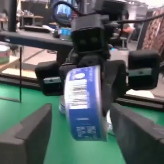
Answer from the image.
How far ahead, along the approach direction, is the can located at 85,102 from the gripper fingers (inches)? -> approx. 1.0 in
